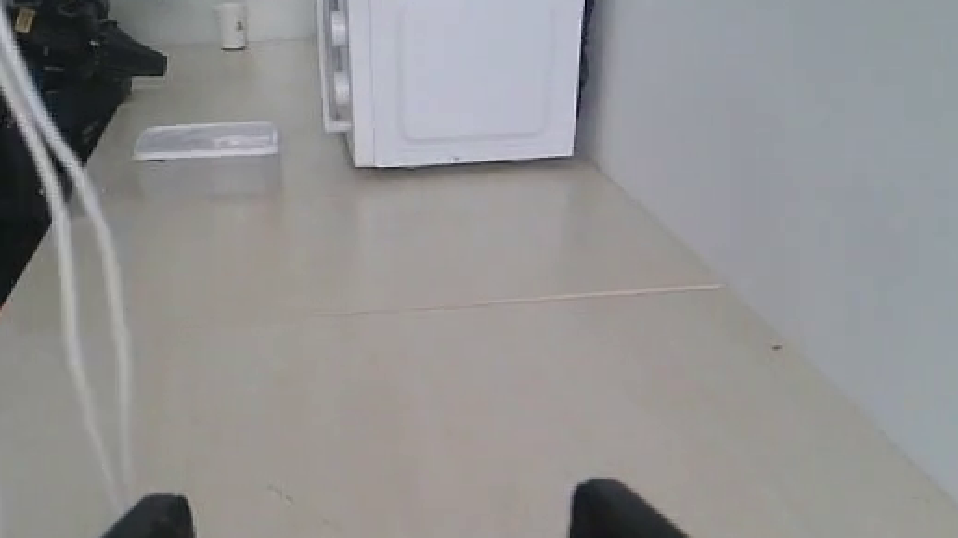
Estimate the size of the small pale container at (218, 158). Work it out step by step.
True size ~ 18.1 cm
Opposite edges: (136, 159), (279, 159)
Apparent size = 279 - 136 = 143 px
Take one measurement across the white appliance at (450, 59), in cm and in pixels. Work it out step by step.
True size ~ 34.8 cm
Opposite edges: (320, 53), (580, 66)
Apparent size = sqrt((580 - 320)**2 + (66 - 53)**2) = 260 px
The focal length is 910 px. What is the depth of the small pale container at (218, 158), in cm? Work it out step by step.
Depth = focal length * true size / apparent size = 910 * 18.1 / 143 = 115.2 cm
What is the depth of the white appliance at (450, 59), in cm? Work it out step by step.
Depth = focal length * true size / apparent size = 910 * 34.8 / 260 = 121.8 cm
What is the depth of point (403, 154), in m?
1.25
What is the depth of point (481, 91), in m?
1.22
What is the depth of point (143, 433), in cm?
71.2
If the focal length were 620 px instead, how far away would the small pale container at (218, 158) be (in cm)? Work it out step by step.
Depth = focal length * true size / apparent size = 620 * 18.1 / 143 = 78.5 cm
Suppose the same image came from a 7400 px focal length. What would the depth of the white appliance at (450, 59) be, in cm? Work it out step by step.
Depth = focal length * true size / apparent size = 7400 * 34.8 / 260 = 990.5 cm
